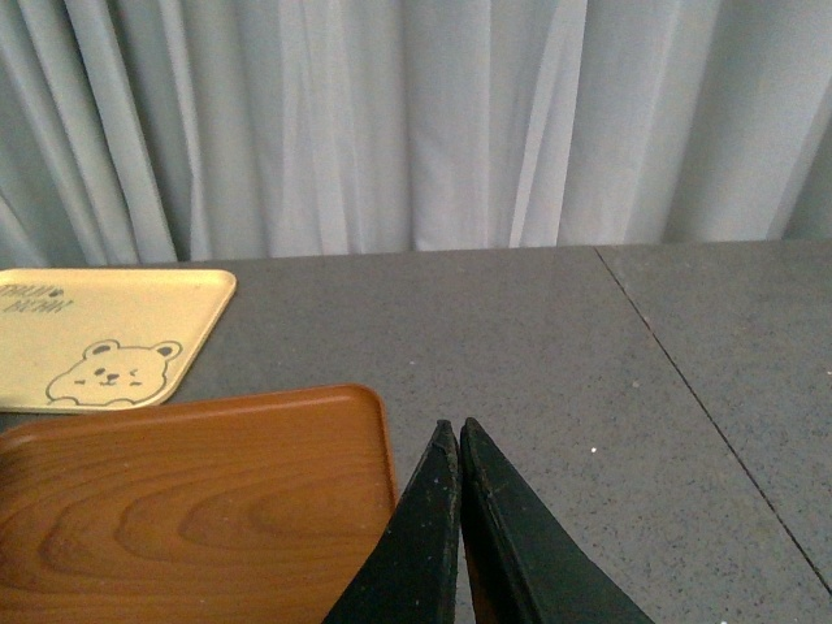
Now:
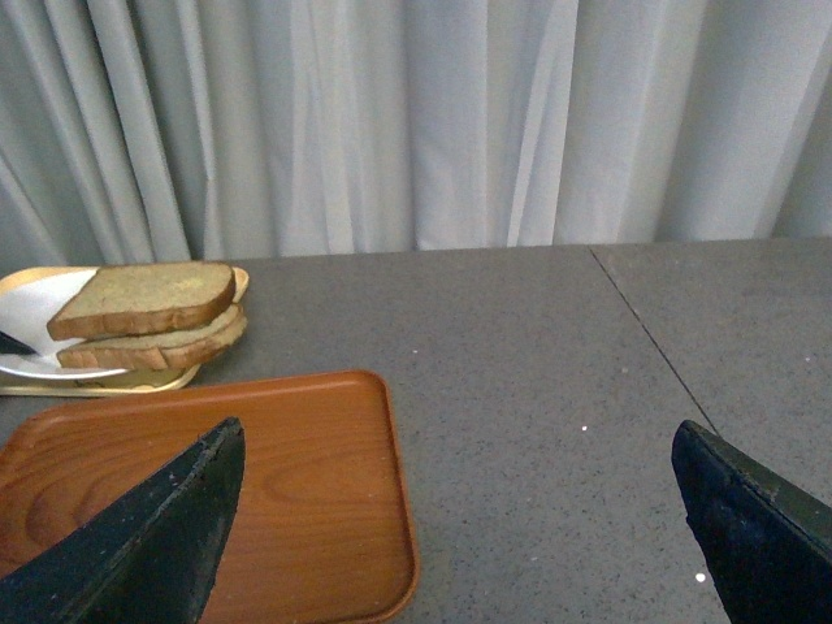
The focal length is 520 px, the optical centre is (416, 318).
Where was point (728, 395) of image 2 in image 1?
[746, 413]
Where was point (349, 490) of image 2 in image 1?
[340, 521]
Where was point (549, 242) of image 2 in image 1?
[553, 242]
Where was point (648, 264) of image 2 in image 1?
[657, 267]
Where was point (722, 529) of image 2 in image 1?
on the gripper
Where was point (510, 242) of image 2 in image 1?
[512, 242]
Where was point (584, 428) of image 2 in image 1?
[593, 450]
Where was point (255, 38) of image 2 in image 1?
[242, 26]
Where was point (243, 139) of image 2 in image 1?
[231, 135]
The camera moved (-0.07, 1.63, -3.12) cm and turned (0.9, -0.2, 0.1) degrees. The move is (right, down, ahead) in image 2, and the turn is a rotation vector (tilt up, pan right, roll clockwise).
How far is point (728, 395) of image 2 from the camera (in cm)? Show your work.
Same point in image 1: (746, 413)
Lens distortion: small
Corrected for the turn = (746, 413) rotated by (-0.9, 0.2, -0.1) degrees = (750, 421)
Shift in y = 421 - 395 = 26 px
Pixels from centre = 421 - 318 = 103 px
Depth = (focal length · move down - pixels from centre · move ahead) / shift = (520 · 1.63 - 103 · (-3.12)) / 26 = (847.6 - (-321.36)) / 26 = 1168.96 / 26 = 45.0 cm
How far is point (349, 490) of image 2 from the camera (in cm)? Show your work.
Same point in image 1: (340, 521)
Lens distortion: small
Corrected for the turn = (340, 521) rotated by (-0.9, 0.2, -0.1) degrees = (342, 530)
Shift in y = 530 - 490 = 40 px
Pixels from centre = 530 - 318 = 212 px
Depth = (focal length · move down - pixels from centre · move ahead) / shift = (520 · 1.63 - 212 · (-3.12)) / 40 = (847.6 - (-661.44)) / 40 = 1509.04 / 40 = 37.7 cm
